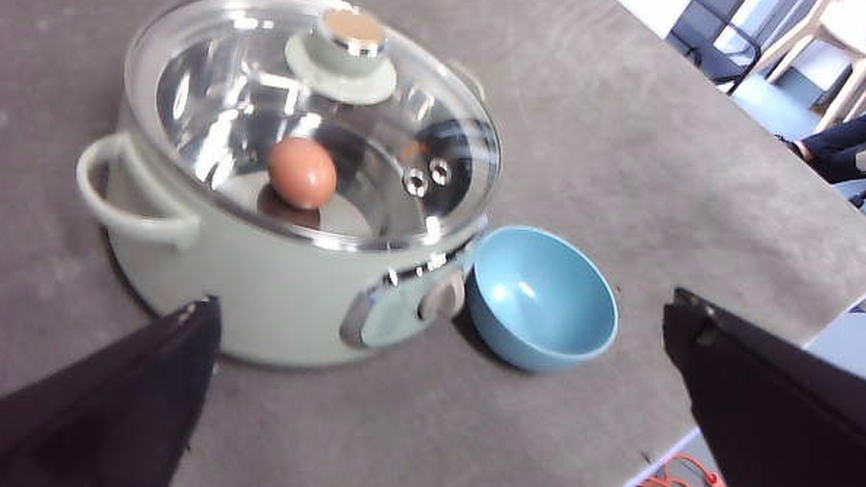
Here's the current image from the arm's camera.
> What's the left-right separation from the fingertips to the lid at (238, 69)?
Around 5.5 inches to the left.
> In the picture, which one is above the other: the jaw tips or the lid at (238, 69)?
The lid at (238, 69) appears above the jaw tips in the picture.
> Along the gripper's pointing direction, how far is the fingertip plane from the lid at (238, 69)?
The lid at (238, 69) is 13.1 inches ahead.
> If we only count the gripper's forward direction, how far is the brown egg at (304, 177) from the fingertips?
Roughly 12.0 inches ahead of the tips.
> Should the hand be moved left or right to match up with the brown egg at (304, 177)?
Left, as far as I can tell.
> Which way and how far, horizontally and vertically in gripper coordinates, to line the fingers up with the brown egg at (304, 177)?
Move 3.8 inches to the left and 3.3 inches down.
